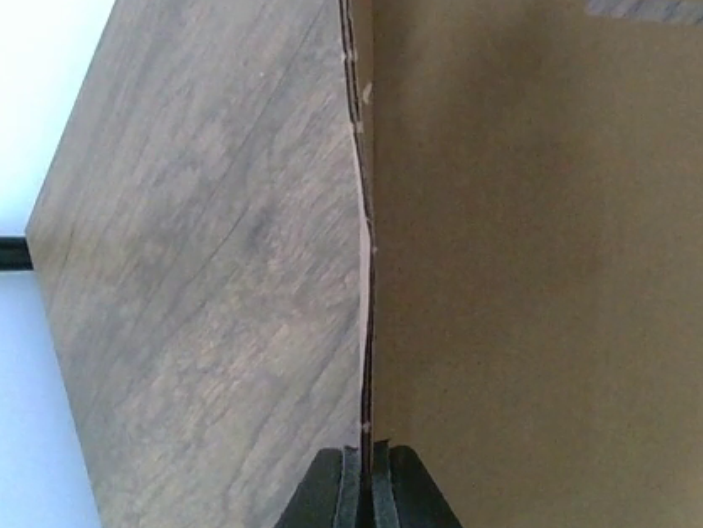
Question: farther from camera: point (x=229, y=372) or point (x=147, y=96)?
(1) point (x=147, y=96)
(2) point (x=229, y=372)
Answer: 1

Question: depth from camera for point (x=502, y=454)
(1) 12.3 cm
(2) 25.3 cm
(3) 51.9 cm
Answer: 1

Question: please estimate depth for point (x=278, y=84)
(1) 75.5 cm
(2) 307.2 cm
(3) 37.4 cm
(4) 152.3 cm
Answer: 3

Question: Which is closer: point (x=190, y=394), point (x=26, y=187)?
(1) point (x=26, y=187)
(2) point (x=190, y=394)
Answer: 2

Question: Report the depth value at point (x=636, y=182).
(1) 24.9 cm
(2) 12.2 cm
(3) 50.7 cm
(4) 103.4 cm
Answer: 2

